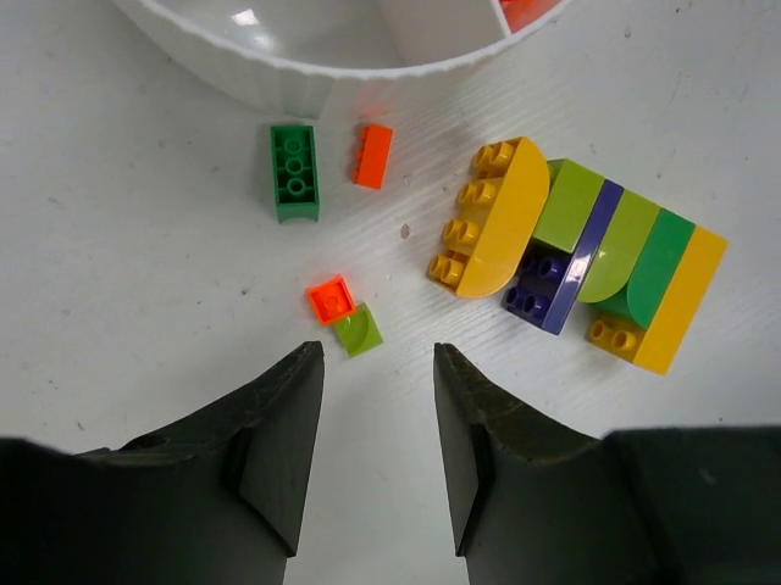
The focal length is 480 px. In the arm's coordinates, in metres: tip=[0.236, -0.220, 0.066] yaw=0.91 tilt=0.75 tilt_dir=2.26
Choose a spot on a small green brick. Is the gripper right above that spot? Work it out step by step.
Small green brick: at (359, 335)
Spot straight below the gripper: (356, 320)
Gap right in the image ≈ 0.001 m
Gap up in the image ≈ -0.007 m
Image right, in the arm's axes = (cos(yaw), sin(yaw)) = (cos(0.91), sin(0.91)) = (0.614, 0.790)
Image up, in the arm's axes = (-sin(yaw), cos(yaw)) = (-0.790, 0.614)
Move = gap right × image right + gap up × image up = 0.001 × (0.614, 0.790) + (-0.007) × (-0.790, 0.614) = (0.006, -0.004) m
Goal = tip + move = (0.236, -0.220) + (0.006, -0.004) = (0.242, -0.224) m
Distance to move = √(0.006² + (-0.004)²) = 0.007 m
Lined up (within 0.02 m)? 0.007 < 0.02, so yes
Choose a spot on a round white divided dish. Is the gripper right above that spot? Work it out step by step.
Round white divided dish: at (277, 43)
Spot straight below the gripper: (356, 320)
Gap right in the image ≈ -0.027 m
Gap up in the image ≈ 0.105 m
Image right, in the arm's axes = (cos(yaw), sin(yaw)) = (cos(0.91), sin(0.91)) = (0.614, 0.790)
Image up, in the arm's axes = (-sin(yaw), cos(yaw)) = (-0.790, 0.614)
Move = gap right × image right + gap up × image up = -0.027 × (0.614, 0.790) + 0.105 × (-0.790, 0.614) = (-0.100, 0.043) m
Goal = tip + move = (0.236, -0.220) + (-0.100, 0.043) = (0.136, -0.177) m
Distance to move = √((-0.100)² + 0.043²) = 0.109 m
Lined up (within 0.02 m)? 0.109 ≥ 0.02, so no
